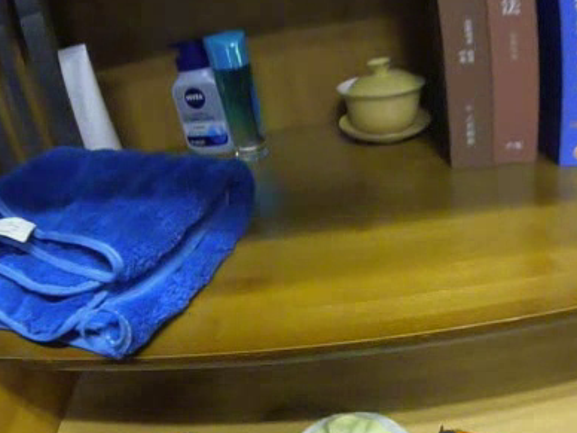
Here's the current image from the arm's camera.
> hey which is further back, pixel (30, 387) or pixel (253, 145)
[a] pixel (30, 387)
[b] pixel (253, 145)
b
> How far are the countertop at pixel (426, 252) and pixel (561, 380) from each other?
[a] 60 mm
[b] 97 mm
[c] 251 mm
[d] 156 mm
d
> Distance, pixel (30, 387) to pixel (165, 340)?
[a] 334 mm
[b] 163 mm
b
